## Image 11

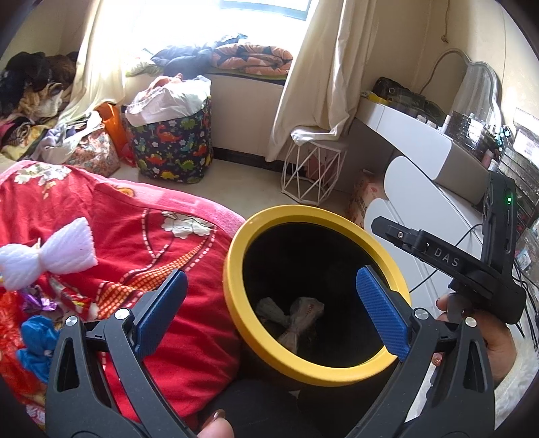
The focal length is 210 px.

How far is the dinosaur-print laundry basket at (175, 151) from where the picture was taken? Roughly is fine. 1.02 metres
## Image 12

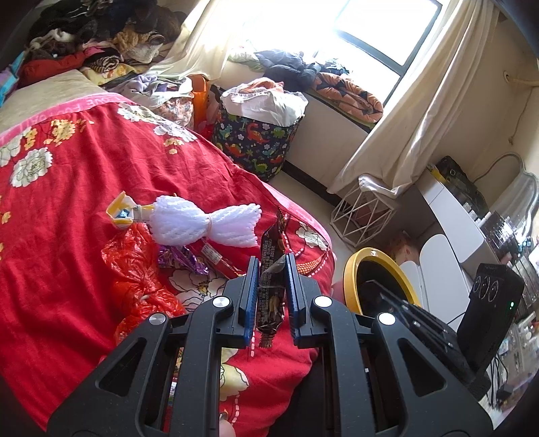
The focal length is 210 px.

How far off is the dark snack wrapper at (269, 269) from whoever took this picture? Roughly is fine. 0.11 metres
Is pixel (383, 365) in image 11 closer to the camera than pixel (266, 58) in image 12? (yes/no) yes
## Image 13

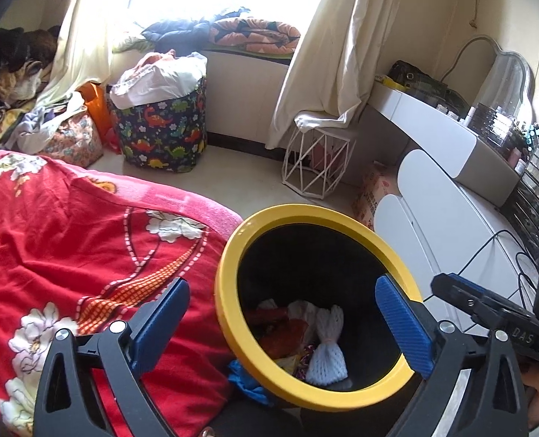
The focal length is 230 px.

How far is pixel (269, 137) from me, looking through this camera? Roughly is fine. 1.27 metres
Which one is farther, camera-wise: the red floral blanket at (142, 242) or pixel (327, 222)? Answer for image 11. pixel (327, 222)
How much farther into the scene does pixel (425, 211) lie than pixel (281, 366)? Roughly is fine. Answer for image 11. 0.33 metres
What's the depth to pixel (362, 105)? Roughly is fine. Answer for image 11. 1.01 metres
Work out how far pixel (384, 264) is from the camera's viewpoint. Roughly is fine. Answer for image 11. 0.30 metres
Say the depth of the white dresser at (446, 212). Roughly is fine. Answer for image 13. 0.45 metres
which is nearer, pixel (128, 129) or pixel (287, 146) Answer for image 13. pixel (128, 129)
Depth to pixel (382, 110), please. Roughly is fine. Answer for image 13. 0.89 metres
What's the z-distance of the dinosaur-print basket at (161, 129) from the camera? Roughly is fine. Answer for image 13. 0.95 metres
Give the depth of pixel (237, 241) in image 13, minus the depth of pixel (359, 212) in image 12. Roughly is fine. -1.22 metres
